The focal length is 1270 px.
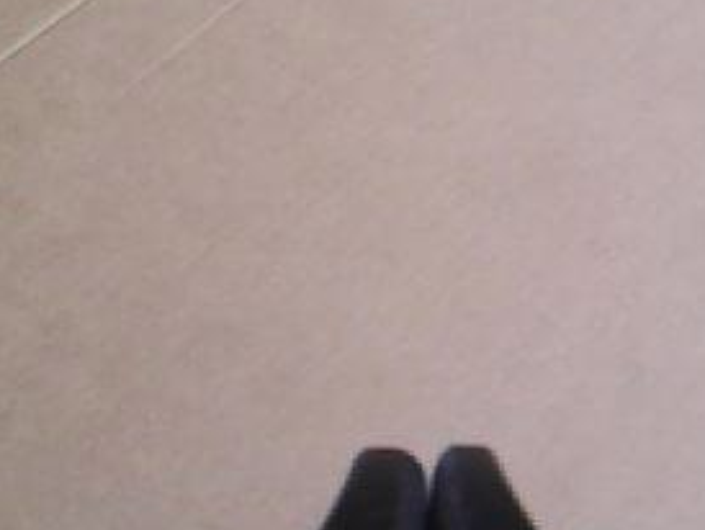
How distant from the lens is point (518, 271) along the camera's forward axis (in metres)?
0.308

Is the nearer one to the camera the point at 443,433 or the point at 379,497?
the point at 379,497

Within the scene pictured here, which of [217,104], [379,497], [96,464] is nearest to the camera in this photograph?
[379,497]

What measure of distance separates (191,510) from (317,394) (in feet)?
0.123

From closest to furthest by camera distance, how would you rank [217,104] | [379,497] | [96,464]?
[379,497] < [96,464] < [217,104]

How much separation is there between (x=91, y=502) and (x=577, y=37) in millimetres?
172

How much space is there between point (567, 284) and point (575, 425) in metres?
0.036

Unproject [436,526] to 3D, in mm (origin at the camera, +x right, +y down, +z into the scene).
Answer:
(7, 21, 102)

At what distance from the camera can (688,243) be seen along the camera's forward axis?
313 mm

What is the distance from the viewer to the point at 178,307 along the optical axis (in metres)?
0.300

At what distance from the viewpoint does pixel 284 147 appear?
31.9cm

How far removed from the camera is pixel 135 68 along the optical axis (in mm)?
327

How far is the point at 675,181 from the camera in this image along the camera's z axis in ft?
1.051

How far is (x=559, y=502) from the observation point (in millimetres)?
285

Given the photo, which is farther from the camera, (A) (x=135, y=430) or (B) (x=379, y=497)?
(A) (x=135, y=430)

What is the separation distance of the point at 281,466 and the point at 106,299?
5.7 centimetres

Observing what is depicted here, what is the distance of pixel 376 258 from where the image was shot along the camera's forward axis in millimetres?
307

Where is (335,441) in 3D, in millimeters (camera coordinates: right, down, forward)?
(-4, 40, 288)

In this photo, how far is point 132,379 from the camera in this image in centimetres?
29.2

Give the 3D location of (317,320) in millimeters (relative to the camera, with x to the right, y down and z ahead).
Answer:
(-8, 13, 300)

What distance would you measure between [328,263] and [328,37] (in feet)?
0.215

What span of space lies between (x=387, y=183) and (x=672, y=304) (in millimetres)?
76

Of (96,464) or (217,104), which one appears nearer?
(96,464)
